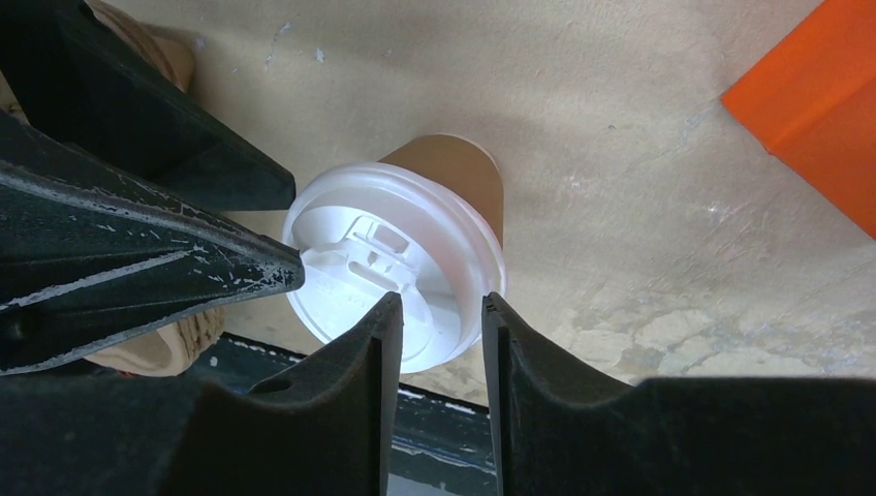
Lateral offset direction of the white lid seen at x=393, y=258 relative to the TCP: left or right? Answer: left
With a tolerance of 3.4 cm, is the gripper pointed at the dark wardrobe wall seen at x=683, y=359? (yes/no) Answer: Dark wardrobe wall not found
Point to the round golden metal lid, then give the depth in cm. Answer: Can't see any round golden metal lid
